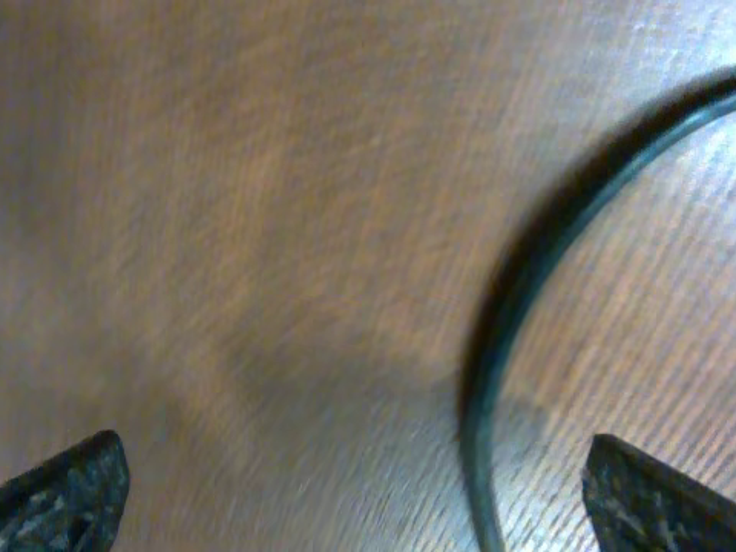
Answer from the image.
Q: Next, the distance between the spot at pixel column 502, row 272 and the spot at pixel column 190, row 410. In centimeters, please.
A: 7.2 cm
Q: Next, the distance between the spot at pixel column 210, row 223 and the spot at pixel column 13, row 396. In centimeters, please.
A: 6.3 cm
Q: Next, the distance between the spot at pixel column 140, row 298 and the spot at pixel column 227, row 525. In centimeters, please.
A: 6.1 cm
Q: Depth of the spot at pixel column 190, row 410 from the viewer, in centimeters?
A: Approximately 10.7 cm.
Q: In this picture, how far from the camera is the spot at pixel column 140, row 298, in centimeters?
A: 9.8 cm, roughly.
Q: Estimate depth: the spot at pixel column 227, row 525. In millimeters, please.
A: It's roughly 119 mm from the lens.
